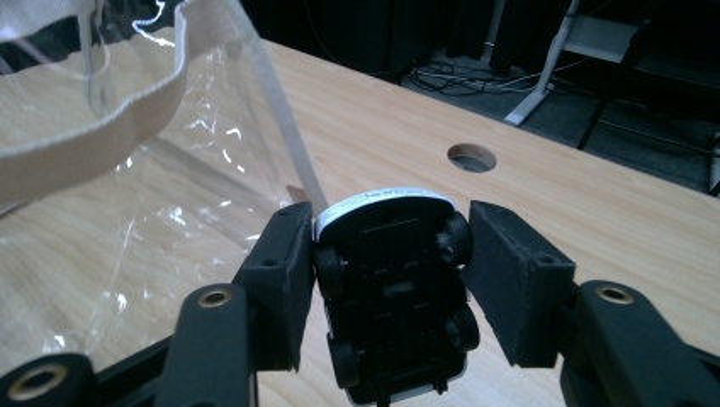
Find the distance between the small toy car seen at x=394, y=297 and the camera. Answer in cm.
9.5
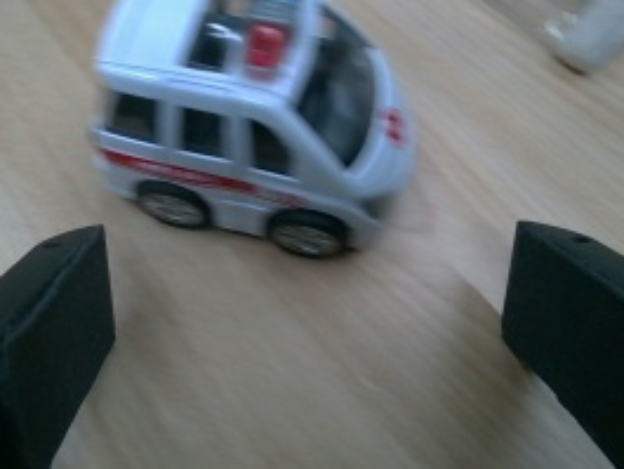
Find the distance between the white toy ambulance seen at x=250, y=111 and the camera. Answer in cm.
8.1
